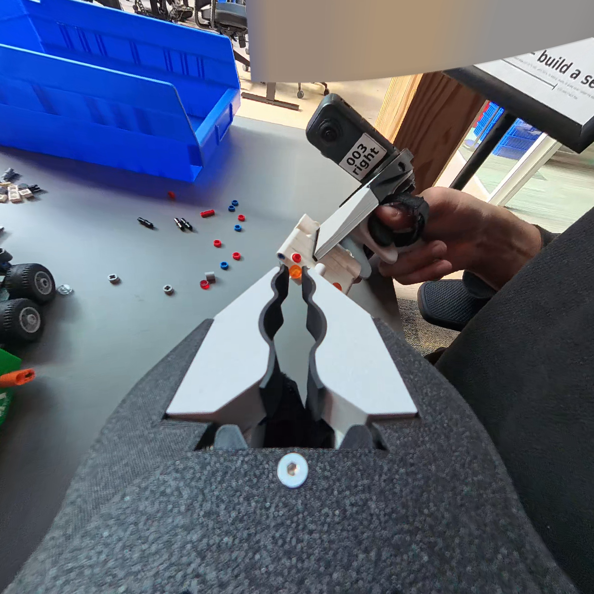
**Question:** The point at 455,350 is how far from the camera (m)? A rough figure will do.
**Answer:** about 0.25 meters

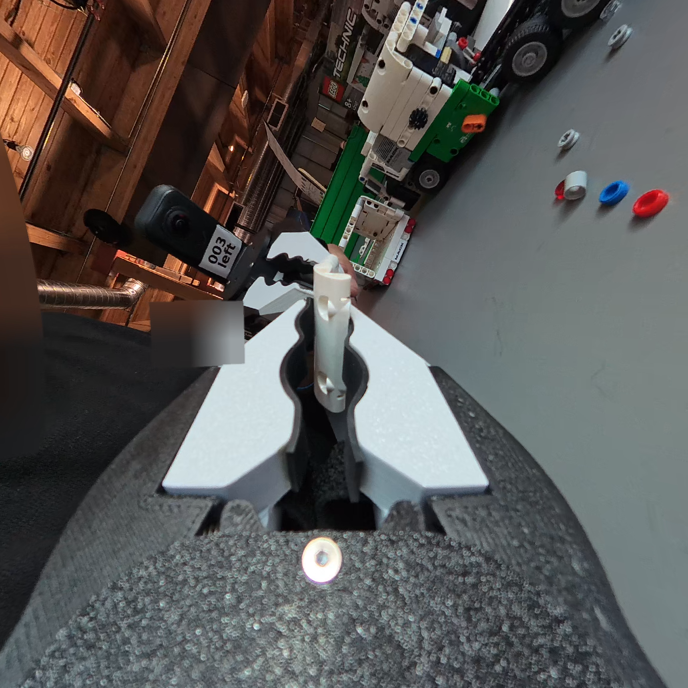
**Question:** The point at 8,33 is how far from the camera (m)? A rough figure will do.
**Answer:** about 1.98 meters

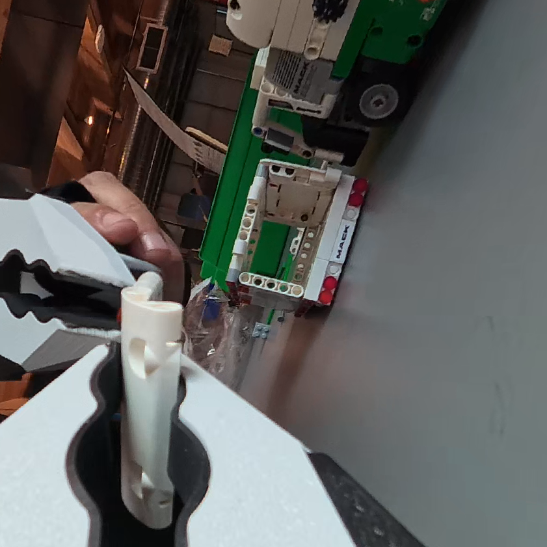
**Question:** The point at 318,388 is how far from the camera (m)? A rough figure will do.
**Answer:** about 0.29 meters

